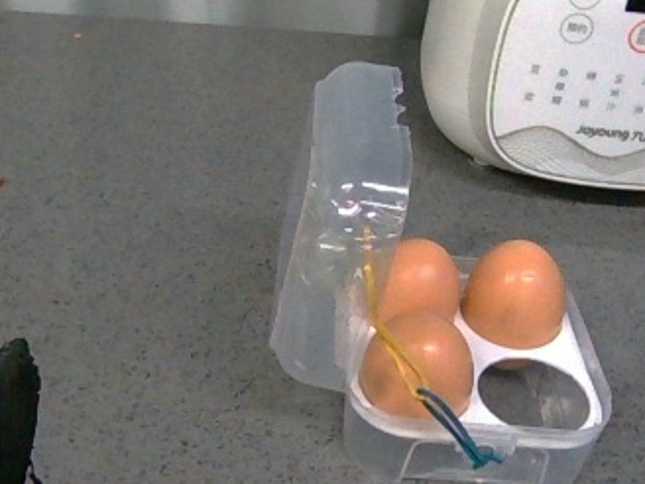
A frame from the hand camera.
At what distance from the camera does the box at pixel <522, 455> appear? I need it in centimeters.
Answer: 30 centimeters
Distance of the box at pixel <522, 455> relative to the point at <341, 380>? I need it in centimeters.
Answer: 7 centimeters
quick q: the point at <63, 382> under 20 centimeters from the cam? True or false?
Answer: false
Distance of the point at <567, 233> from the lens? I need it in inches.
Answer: 18 inches
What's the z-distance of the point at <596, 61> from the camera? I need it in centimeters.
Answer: 43 centimeters
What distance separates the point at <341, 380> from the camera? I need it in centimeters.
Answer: 30 centimeters
